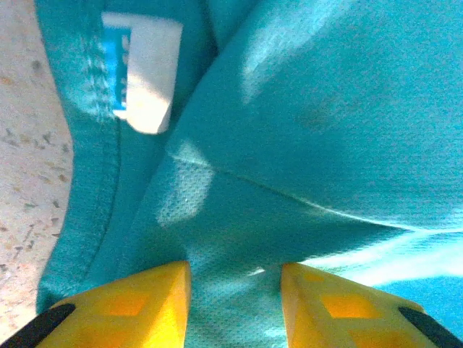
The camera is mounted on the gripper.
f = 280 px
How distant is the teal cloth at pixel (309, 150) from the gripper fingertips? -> Distance is 0.048 m.
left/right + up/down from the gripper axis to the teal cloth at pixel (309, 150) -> Go 0.021 m to the right and 0.042 m up.
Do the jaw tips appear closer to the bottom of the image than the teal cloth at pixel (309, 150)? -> Yes.
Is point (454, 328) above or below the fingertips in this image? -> Point (454, 328) appears below the fingertips in the image.
